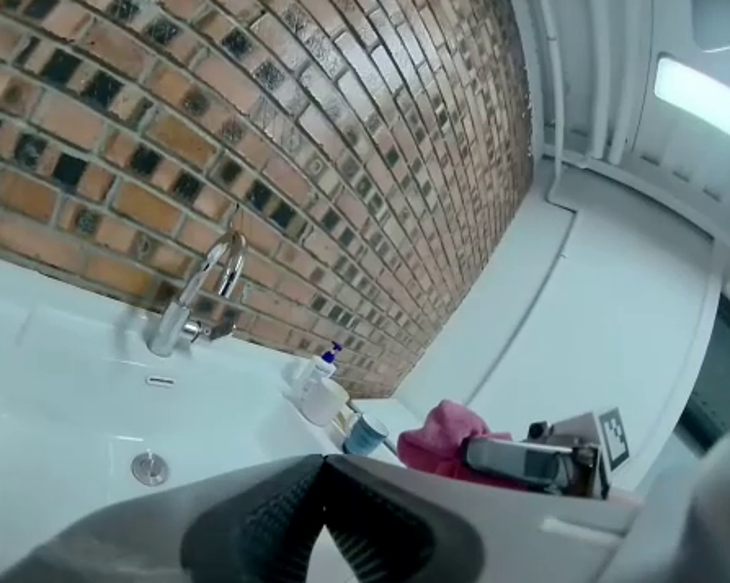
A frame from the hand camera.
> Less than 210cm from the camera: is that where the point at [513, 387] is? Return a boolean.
true
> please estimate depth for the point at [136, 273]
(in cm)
31.4cm
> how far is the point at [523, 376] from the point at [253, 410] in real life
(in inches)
52.3in
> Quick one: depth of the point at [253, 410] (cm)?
43.4cm
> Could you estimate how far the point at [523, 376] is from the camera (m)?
1.192m
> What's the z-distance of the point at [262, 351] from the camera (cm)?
57.8cm
